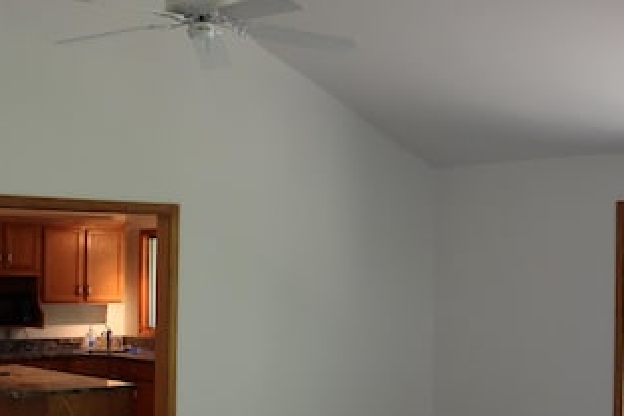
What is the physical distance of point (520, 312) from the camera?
6902 mm

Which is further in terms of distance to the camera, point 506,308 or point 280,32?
point 506,308

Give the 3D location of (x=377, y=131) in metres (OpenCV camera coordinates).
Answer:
(0.45, -0.52, 7.22)

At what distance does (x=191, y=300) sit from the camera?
6.23 m

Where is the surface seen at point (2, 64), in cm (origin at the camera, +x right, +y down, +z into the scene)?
(-159, -74, 558)

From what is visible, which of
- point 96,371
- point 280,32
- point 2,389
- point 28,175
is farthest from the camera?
point 96,371

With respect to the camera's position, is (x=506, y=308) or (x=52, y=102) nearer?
(x=52, y=102)

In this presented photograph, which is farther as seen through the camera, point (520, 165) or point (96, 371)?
point (96, 371)

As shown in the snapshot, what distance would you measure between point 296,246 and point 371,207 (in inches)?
28.5

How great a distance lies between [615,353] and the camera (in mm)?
6309

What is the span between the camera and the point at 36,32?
5698 mm

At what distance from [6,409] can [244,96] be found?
8.53 ft

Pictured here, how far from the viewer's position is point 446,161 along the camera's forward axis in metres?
7.35

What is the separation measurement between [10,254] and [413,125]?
4.44m

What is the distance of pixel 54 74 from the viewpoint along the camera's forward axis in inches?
227

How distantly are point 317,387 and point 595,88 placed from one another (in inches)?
104

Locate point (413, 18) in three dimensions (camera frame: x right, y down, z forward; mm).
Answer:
(529, -987, 5485)

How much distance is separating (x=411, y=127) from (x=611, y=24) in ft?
7.36

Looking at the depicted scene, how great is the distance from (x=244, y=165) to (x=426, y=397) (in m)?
2.23

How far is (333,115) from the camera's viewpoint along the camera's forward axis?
6986 mm

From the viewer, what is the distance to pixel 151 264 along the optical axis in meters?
10.2

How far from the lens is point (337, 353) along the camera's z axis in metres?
6.94

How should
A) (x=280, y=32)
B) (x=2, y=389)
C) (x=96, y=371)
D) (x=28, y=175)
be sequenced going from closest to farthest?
(x=280, y=32)
(x=28, y=175)
(x=2, y=389)
(x=96, y=371)
